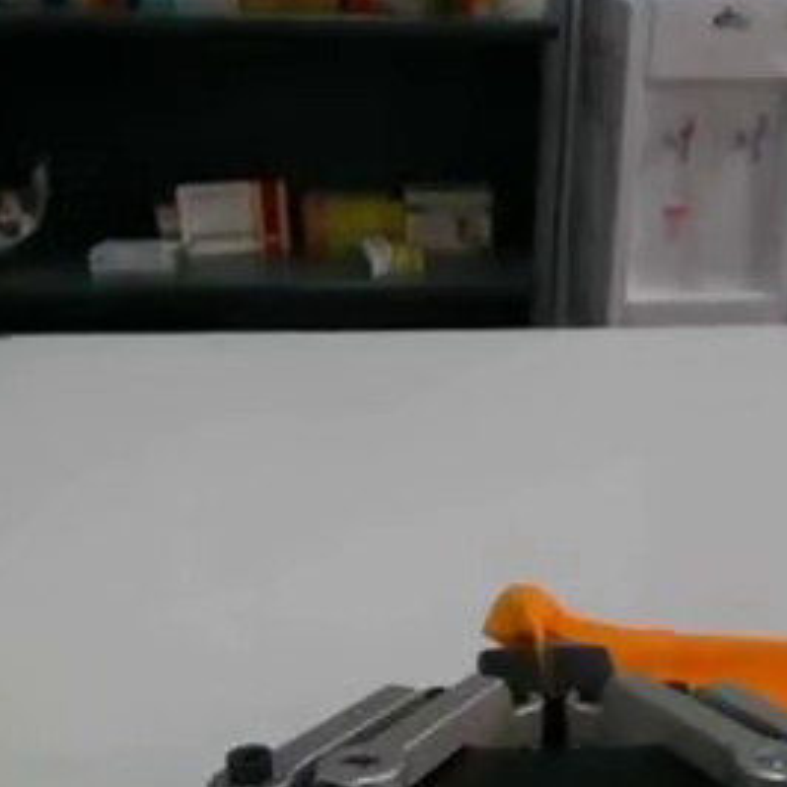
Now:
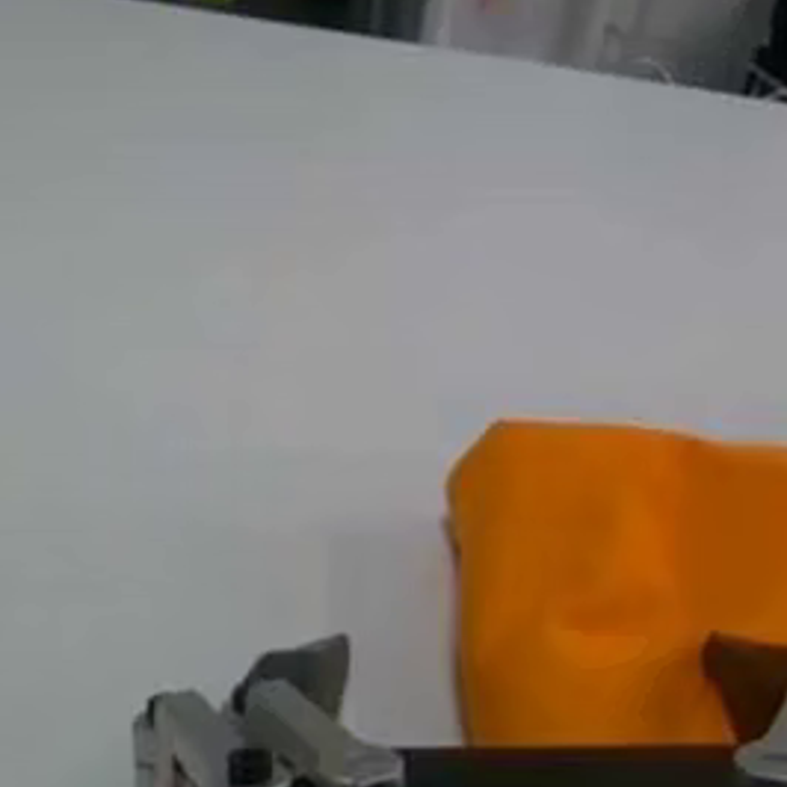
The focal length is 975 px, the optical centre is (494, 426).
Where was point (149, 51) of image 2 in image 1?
[343, 397]
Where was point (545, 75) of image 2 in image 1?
out of view
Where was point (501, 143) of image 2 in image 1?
[764, 448]
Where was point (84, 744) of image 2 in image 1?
out of view
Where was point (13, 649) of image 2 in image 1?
out of view
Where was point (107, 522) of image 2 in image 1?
out of view
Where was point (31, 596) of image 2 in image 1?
out of view
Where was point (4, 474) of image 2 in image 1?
out of view
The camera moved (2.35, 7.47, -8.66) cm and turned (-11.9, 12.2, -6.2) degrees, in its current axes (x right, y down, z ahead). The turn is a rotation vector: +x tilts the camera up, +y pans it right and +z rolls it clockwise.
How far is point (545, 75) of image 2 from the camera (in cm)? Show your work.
In image 1: out of view, so can't triangulate
Depth: about 57.2 cm
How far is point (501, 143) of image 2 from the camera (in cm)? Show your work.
In image 1: (764, 448)
Lens distortion: small
With the camera's turn undone = (764, 448) rotated by (11.9, -12.2, 6.2) degrees = (559, 263)
Parallax in y = 263 - 143 = 120 px
Pixels from centre = 263 - 426 = -163 px
Depth = (focal length * move down - pixels from centre * move ahead) / parallax = (975 * 7.47 - (-163) * (-8.66)) / 120 = (7283.25 - 1411.58) / 120 = 5871.67 / 120 = 48.9 cm
